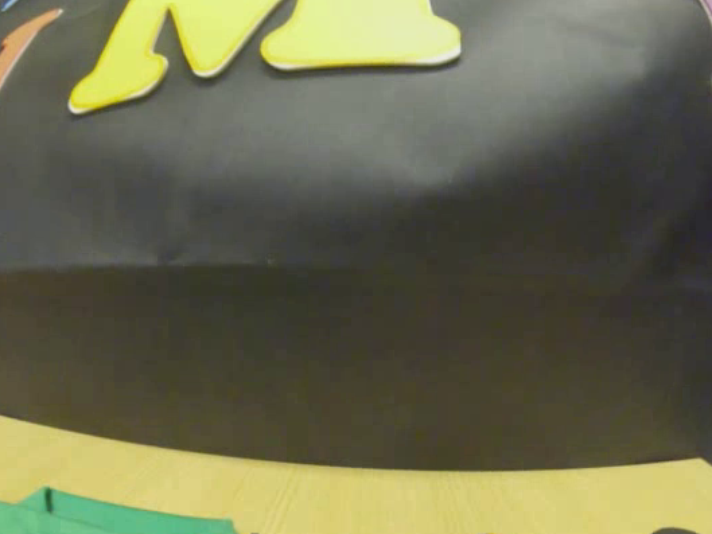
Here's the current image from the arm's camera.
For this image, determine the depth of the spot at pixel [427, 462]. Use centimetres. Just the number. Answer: 31.3
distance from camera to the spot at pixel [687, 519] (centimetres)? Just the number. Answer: 20.6
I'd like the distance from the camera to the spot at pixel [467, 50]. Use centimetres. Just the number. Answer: 28.0
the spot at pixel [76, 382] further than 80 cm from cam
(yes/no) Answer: No.
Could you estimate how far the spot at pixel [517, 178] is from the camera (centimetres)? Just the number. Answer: 27.0
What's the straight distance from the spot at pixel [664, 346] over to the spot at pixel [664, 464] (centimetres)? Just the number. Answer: 15.8
